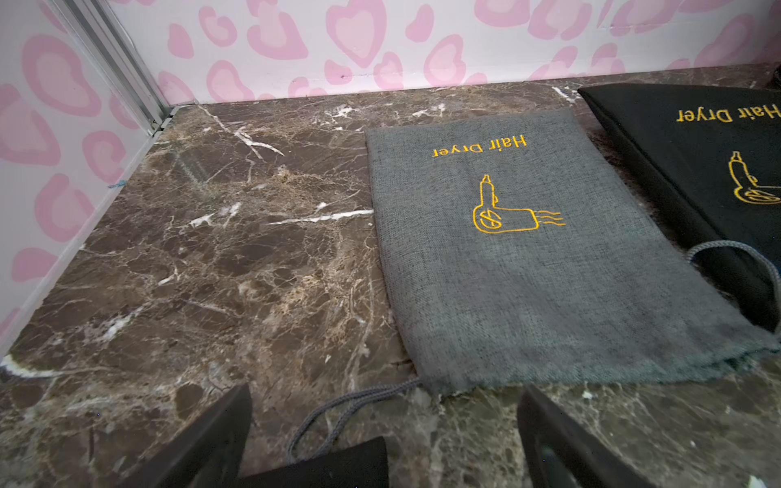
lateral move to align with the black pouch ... 280 mm right
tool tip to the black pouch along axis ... 191 mm
